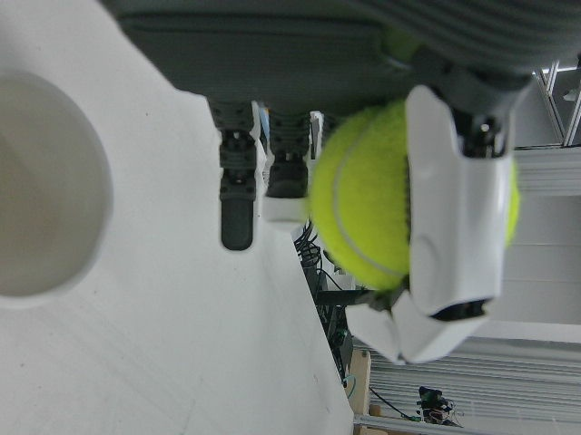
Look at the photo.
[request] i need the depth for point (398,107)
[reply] 9.4cm
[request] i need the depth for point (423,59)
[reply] 7.6cm
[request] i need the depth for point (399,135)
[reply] 9.5cm
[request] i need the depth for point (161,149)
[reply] 41.3cm
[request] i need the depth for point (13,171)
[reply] 23.4cm
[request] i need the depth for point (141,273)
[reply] 38.5cm
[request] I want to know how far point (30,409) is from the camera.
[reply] 27.7cm
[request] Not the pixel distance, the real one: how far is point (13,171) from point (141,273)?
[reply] 17.1cm
